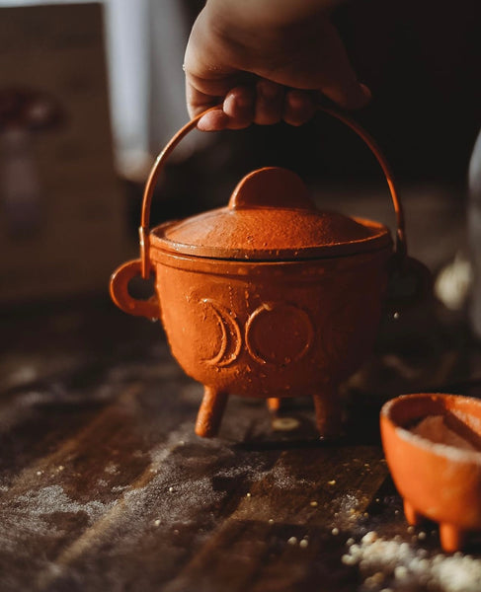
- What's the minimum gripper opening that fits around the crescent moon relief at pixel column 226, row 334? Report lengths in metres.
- 0.021 metres
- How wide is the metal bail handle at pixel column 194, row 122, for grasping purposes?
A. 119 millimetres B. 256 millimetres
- A
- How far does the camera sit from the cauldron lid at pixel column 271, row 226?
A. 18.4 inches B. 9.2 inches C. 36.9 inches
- A
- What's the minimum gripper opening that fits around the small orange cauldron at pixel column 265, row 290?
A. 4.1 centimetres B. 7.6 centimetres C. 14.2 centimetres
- C
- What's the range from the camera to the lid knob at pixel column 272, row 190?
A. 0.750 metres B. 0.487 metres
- B
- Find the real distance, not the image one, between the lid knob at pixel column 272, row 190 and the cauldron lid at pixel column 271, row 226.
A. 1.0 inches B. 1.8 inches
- A
